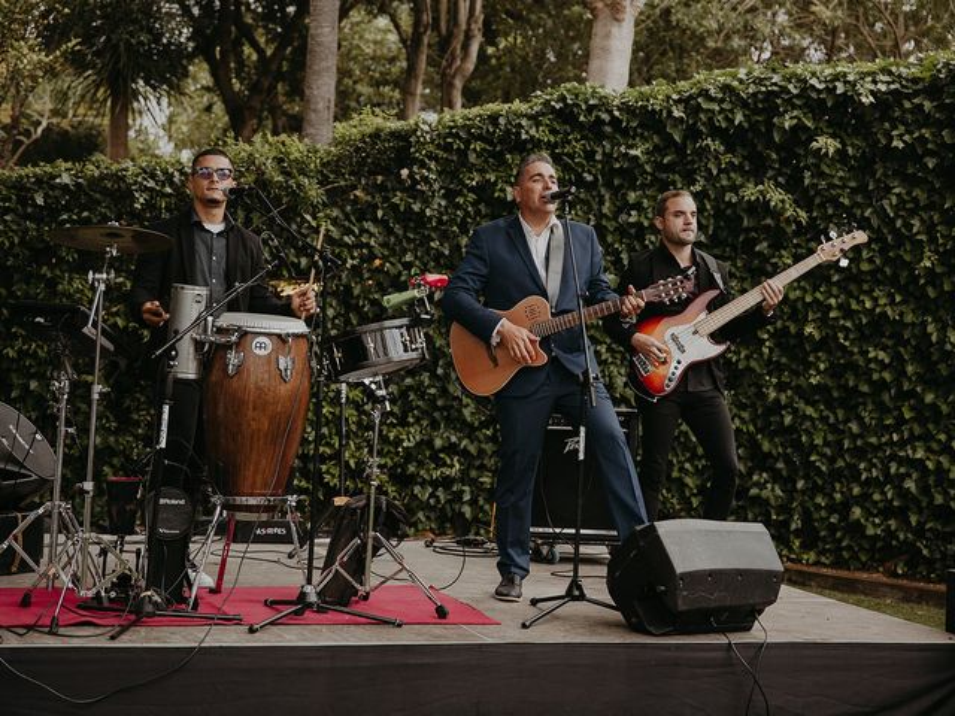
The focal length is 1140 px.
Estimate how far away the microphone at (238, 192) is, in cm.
471.5
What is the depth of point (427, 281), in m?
5.584
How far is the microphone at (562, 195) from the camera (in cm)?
518.9
